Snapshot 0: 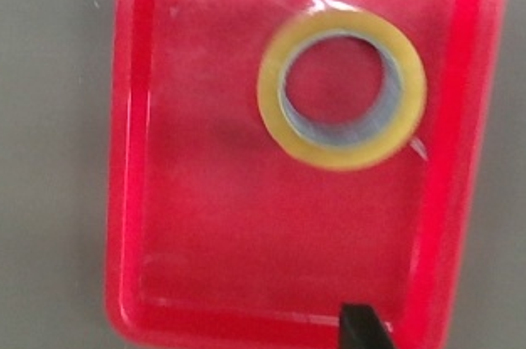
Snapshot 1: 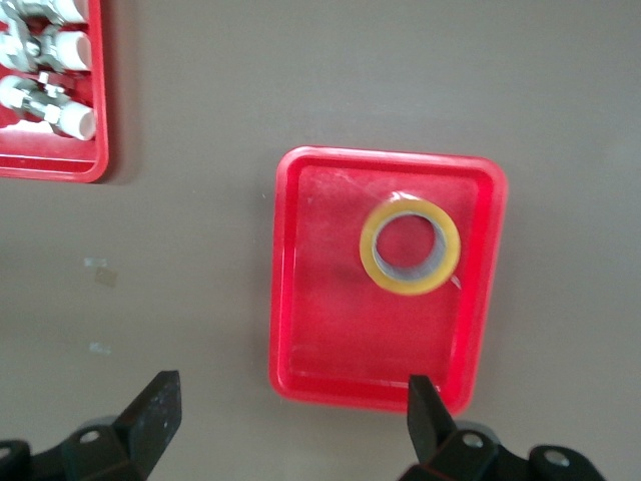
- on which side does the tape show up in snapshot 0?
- Right.
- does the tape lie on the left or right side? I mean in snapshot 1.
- Right.
